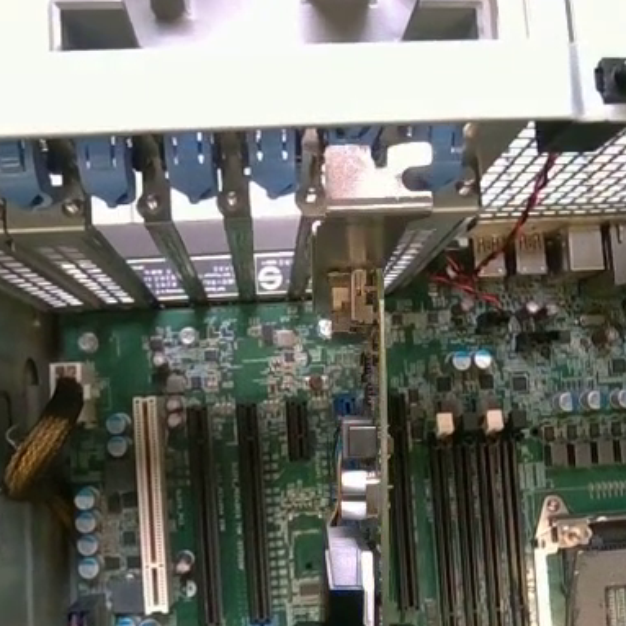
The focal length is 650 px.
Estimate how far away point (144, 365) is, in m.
0.272
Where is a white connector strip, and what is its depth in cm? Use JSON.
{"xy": [146, 504], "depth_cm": 25.5}
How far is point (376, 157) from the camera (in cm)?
15.9
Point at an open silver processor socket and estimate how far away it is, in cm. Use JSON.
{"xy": [615, 610], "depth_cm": 27.7}
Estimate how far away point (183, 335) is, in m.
0.274
